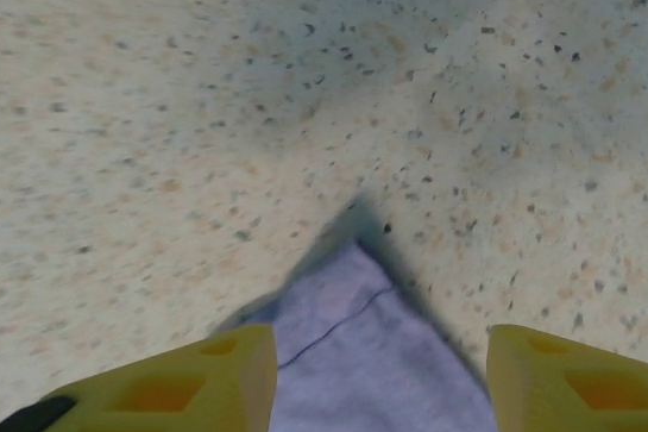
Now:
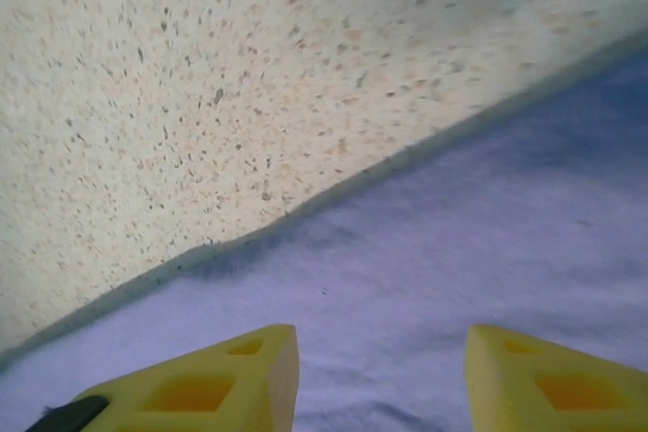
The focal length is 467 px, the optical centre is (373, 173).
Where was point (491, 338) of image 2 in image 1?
on the gripper
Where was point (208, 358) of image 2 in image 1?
on the gripper
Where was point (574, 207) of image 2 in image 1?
out of view
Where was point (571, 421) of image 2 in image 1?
on the gripper
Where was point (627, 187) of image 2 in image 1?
out of view
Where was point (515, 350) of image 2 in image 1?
on the gripper
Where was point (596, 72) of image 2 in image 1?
out of view
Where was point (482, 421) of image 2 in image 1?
on the gripper
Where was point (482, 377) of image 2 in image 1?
on the gripper
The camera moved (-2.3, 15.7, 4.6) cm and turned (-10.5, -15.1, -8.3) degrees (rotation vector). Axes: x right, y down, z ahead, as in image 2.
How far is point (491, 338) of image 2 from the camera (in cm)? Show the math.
Same point in image 1: it moves with the camera, so can't triangulate
Estimated depth ≈ 8.1 cm
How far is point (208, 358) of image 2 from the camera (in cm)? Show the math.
Same point in image 1: it moves with the camera, so can't triangulate
Estimated depth ≈ 7.5 cm
